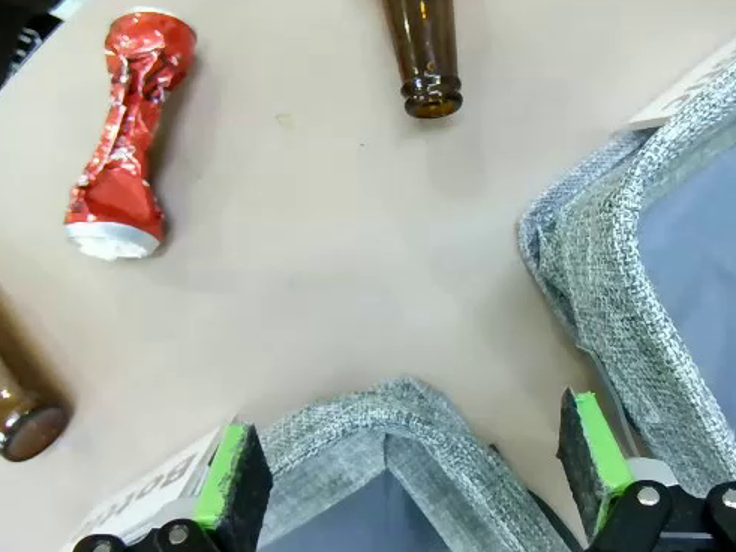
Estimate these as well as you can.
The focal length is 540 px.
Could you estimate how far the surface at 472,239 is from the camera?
24.9 cm
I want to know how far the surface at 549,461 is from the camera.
23.2 cm
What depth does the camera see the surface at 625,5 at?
24.5 cm
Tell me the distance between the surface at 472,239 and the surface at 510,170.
3.8 cm
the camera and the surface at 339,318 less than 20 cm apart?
Nope
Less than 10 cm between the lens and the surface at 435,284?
Nope
